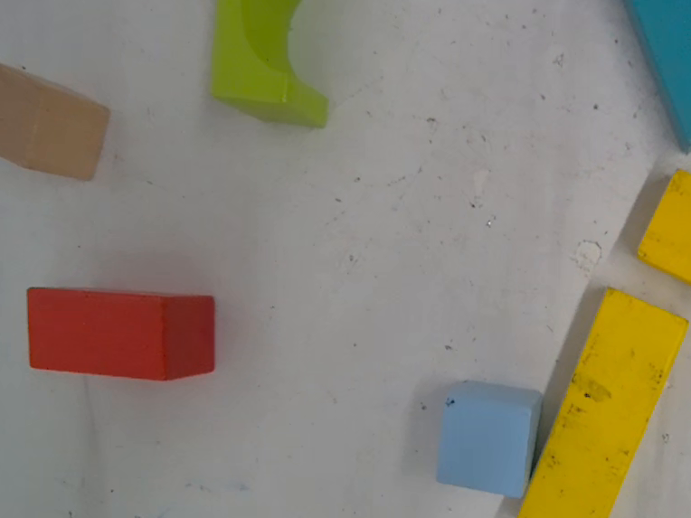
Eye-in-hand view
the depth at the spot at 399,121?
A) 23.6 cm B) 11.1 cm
A
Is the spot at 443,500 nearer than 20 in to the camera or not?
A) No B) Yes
B
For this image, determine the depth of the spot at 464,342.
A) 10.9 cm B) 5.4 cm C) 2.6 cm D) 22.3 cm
D
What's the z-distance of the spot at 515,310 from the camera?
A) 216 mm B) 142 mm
A
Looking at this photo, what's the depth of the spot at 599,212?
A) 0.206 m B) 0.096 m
A
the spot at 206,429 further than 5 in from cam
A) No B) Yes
B
